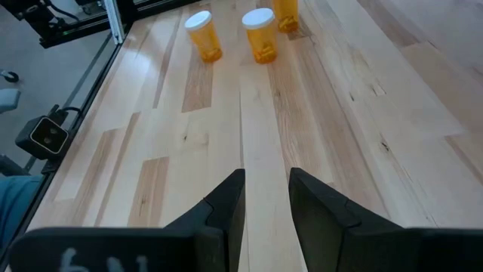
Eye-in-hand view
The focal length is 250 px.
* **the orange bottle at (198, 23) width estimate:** 37 millimetres
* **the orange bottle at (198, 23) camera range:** 368 millimetres
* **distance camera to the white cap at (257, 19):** 335 millimetres
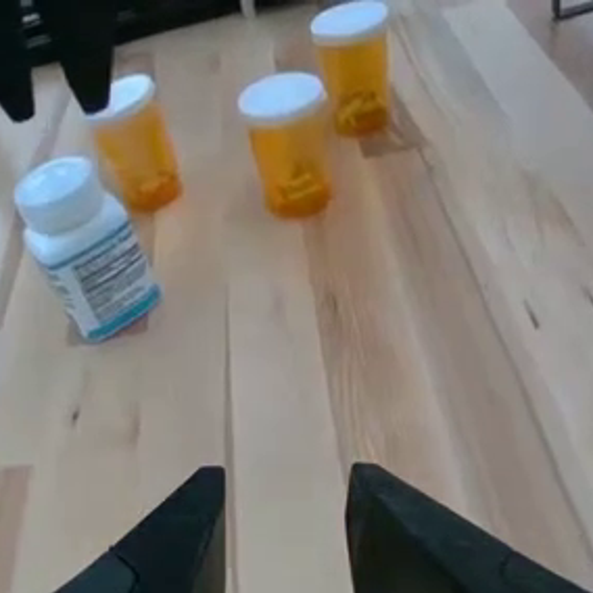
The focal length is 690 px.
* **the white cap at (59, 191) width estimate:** 38 millimetres
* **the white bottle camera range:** 321 millimetres
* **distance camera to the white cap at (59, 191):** 308 millimetres
